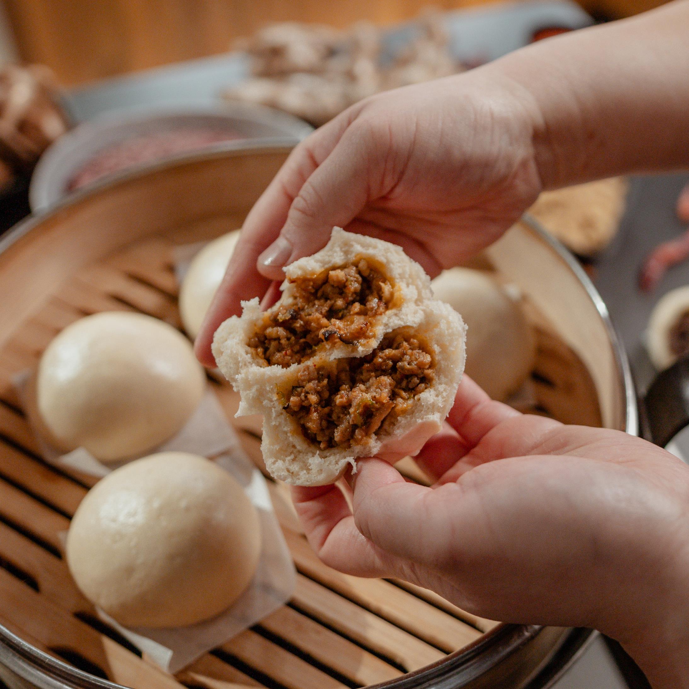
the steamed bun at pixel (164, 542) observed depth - 430 mm.
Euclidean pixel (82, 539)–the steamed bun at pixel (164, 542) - 40 mm.
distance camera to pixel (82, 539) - 436 mm.
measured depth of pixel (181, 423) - 501 mm.
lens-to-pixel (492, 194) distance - 468 mm.
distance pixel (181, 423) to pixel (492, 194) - 201 mm.
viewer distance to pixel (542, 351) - 535 mm.
